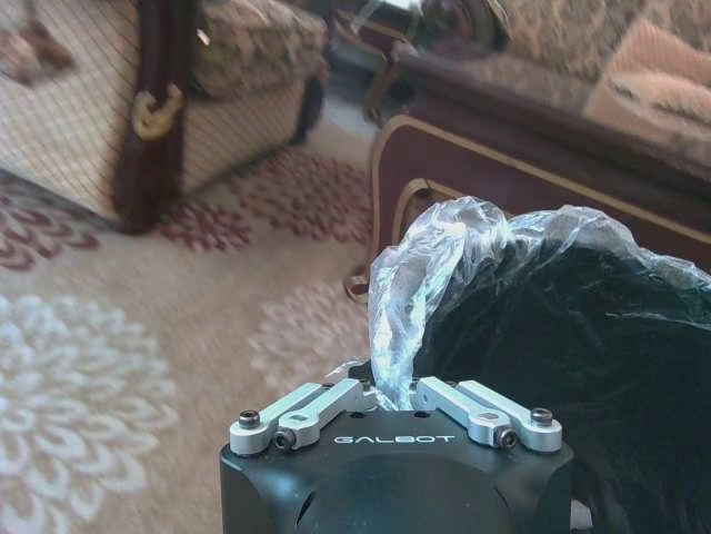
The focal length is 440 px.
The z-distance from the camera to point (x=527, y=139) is 0.715 m.
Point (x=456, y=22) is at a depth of 1.732 m.
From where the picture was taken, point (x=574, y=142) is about 0.683 m away.
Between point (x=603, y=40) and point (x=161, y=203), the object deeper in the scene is point (x=603, y=40).
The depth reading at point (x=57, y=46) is 0.599 m.
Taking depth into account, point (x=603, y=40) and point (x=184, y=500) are 2.504 m apart.
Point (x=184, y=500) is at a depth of 0.561 m.
